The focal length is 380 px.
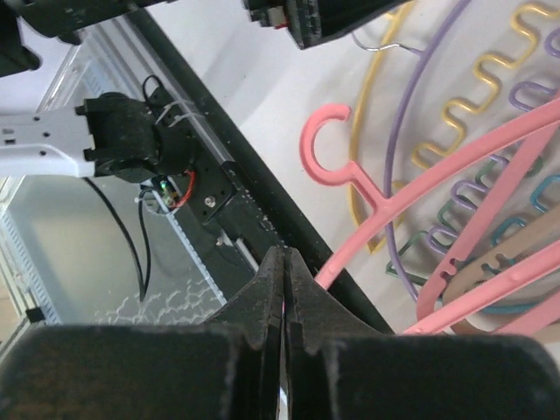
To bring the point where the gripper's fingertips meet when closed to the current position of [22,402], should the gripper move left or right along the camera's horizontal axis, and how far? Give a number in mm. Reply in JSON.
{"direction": "left", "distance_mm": 22}

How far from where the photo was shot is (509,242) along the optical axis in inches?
12.49

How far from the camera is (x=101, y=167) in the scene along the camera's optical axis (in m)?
0.40

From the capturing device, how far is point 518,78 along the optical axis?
325mm

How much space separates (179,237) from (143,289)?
4.34 inches

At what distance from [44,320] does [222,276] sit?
17.76 inches

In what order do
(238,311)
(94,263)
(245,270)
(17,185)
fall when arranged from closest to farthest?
1. (238,311)
2. (245,270)
3. (94,263)
4. (17,185)

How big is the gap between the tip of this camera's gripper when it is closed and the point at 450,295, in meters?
0.25

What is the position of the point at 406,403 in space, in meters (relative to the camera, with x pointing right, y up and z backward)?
(0.010, -0.016, -0.030)

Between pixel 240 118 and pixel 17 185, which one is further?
pixel 17 185

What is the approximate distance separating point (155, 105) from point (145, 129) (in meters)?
0.14

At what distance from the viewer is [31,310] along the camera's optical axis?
0.72 m

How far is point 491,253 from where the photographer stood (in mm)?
322

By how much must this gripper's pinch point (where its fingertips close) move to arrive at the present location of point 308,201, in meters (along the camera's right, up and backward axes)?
(0.031, 0.026, -0.284)

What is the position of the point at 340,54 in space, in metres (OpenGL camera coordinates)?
(0.066, 0.169, -0.408)

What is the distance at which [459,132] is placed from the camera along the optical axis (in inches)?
13.77

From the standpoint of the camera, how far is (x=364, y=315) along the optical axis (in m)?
0.41

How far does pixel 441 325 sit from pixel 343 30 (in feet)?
0.88

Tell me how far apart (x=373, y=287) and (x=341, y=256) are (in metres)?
0.07

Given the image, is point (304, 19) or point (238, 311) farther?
point (304, 19)

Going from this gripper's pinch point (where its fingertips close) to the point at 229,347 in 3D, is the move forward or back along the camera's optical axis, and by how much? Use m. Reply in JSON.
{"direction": "back", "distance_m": 0.116}

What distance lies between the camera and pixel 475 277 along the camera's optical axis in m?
0.33

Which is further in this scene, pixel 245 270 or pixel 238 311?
pixel 245 270

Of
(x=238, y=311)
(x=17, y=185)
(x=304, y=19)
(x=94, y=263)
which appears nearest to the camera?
(x=238, y=311)

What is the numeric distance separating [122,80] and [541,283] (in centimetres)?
59.5

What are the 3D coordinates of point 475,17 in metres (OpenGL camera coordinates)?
(0.180, 0.177, -0.340)

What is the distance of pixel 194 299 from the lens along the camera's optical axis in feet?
1.71
